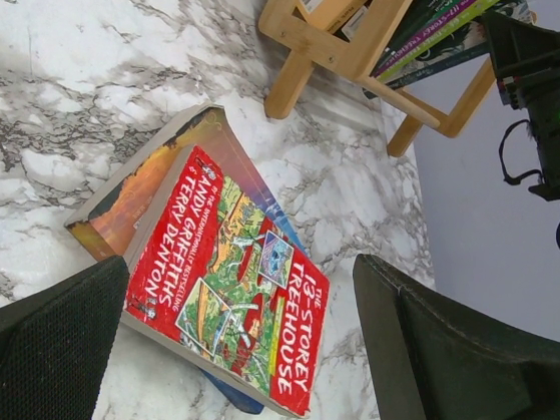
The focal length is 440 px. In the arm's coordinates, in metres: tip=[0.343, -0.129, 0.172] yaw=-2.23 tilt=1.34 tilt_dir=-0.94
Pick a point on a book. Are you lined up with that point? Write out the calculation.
Book: at (228, 292)
Spot straight below the gripper: (27, 301)
Error right in the picture: about 0.120 m
Error up in the picture: about 0.015 m
Picture right, in the arm's axes = (cos(yaw), sin(yaw)) = (cos(-2.23), sin(-2.23)) = (-0.612, -0.790)
Picture up, in the arm's axes = (-sin(yaw), cos(yaw)) = (0.790, -0.612)
Move = error right * picture right + error up * picture up = 0.120 * (-0.612, -0.790) + 0.015 * (0.790, -0.612) = (-0.062, -0.104) m
Target = tip + move = (0.343, -0.129) + (-0.062, -0.104) = (0.281, -0.233) m
Distance to move = sqrt((-0.062)^2 + (-0.104)^2) = 0.121 m
Lined up (within 0.02 m)? 0.121 >= 0.02, so no
